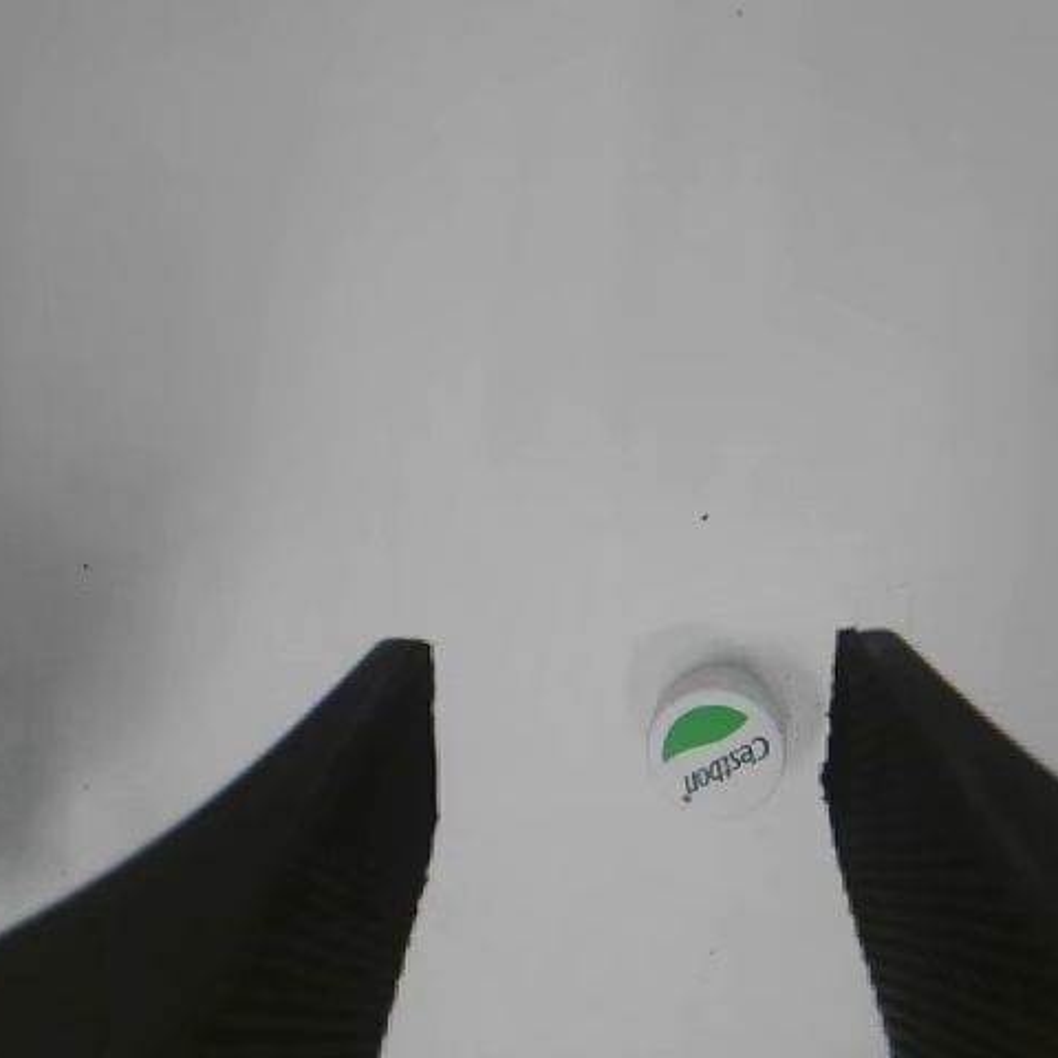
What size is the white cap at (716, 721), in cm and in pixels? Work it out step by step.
Real span ≈ 3.2 cm
Endpoints: (716, 666), (716, 814)
Apparent span = 814 - 666 = 148 px
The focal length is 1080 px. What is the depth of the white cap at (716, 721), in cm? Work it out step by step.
Depth = focal length × real span / apparent span = 1080 × 3.2 / 148 = 23.4 cm
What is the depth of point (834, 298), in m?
0.23
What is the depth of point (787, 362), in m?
0.24
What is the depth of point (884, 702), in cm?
10.0
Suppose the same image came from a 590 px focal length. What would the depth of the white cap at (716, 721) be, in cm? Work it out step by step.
Depth = focal length × real span / apparent span = 590 × 3.2 / 148 = 12.8 cm
